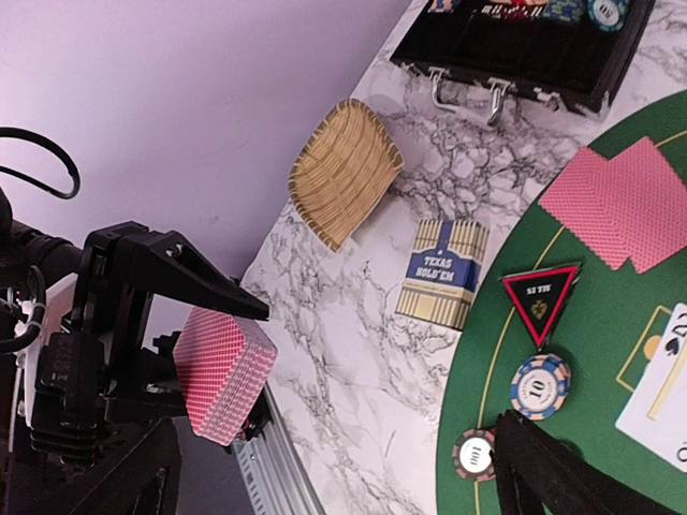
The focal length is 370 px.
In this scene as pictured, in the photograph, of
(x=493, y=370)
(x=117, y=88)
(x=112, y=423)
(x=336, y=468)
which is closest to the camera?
(x=112, y=423)

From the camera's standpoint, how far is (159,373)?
0.672 feet

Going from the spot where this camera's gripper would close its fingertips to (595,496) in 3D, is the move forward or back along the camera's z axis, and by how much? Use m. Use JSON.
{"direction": "back", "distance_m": 0.045}

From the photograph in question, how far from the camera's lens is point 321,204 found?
0.48m

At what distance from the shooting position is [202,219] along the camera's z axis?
62.1 cm

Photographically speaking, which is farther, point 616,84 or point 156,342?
point 156,342

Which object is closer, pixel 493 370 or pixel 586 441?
pixel 586 441

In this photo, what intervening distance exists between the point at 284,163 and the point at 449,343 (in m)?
0.44

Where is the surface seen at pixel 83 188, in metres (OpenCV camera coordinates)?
(-0.413, -0.109, 0.505)

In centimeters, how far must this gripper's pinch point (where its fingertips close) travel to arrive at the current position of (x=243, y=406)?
9.0

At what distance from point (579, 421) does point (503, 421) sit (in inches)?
6.39

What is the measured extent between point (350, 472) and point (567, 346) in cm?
23.8

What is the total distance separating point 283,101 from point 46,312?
51.9 cm

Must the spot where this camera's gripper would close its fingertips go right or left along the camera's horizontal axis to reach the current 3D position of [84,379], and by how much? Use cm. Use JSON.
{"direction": "left", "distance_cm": 8.9}

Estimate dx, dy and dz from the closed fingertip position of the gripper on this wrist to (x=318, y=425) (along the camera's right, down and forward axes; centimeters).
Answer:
(-1.9, 13.9, 29.0)

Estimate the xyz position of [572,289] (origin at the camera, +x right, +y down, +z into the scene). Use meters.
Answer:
(0.167, 0.024, 0.223)

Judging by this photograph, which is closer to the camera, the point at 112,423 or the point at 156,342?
the point at 112,423

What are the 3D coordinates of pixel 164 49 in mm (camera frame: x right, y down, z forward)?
(-248, -299, 444)

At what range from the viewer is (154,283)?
0.541 ft

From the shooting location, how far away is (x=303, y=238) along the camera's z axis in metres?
0.53

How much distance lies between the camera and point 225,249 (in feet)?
2.20

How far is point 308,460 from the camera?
375mm

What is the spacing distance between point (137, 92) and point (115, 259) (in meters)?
0.43

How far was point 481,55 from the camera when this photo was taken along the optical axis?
0.34 meters

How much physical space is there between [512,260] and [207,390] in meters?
0.24

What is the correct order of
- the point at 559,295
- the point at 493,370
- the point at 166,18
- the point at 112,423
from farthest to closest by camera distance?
the point at 166,18
the point at 493,370
the point at 559,295
the point at 112,423

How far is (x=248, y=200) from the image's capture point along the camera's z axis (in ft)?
2.08
